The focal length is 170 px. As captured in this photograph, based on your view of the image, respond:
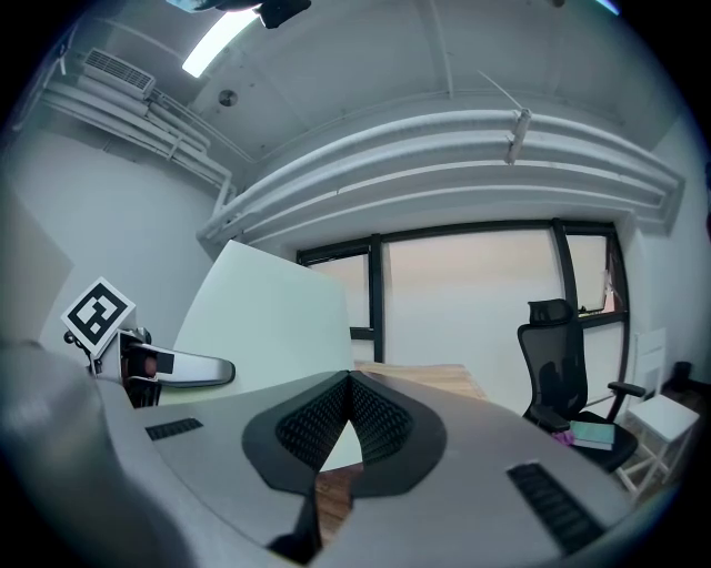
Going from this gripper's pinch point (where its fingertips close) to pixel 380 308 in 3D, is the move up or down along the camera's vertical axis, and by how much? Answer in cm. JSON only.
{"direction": "down", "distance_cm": 10.2}

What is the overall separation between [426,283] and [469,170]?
0.838 metres

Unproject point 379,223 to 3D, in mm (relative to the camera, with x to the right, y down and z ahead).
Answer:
(174, -479, 1179)

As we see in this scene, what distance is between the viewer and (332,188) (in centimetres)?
100.4

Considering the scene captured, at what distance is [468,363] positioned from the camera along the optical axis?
104.9cm

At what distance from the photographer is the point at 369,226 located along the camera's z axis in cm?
123.6

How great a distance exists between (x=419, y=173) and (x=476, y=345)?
124.2cm

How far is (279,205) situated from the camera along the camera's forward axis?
3.709ft

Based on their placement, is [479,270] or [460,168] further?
[479,270]

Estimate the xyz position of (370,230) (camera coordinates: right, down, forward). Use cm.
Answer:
(11.8, -46.4, 128.4)

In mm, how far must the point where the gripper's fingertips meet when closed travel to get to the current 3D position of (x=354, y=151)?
1014

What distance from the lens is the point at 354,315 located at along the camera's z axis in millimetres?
1411

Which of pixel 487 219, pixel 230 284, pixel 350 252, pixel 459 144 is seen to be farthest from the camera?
pixel 350 252

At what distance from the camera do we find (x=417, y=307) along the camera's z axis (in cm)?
123.5

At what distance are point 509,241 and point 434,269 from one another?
637 mm

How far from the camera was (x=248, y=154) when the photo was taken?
4.874 feet

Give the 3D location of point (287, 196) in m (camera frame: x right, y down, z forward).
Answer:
(-0.487, -0.657, 1.067)

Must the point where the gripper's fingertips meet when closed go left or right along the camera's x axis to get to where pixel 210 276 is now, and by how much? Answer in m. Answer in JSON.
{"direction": "left", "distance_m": 0.192}

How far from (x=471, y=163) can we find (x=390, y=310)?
116.3 centimetres

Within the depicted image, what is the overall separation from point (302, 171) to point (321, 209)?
39.0 cm

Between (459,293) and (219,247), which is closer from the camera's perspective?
(459,293)

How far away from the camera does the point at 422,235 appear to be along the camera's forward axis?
4.031 feet

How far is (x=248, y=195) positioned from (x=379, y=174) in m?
0.922

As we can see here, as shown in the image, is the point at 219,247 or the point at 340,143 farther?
the point at 219,247

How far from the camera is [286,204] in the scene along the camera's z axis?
1121 millimetres

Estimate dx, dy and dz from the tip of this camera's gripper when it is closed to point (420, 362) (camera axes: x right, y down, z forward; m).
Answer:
(0.504, 0.510, 1.079)

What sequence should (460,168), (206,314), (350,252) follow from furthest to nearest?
(350,252)
(460,168)
(206,314)
